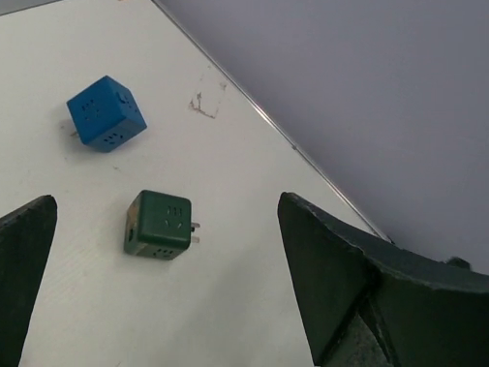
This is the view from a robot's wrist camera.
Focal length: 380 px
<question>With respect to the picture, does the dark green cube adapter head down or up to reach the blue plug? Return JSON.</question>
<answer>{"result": "up"}</answer>
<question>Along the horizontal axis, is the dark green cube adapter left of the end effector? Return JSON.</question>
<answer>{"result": true}</answer>
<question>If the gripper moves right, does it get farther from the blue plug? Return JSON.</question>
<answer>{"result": true}</answer>
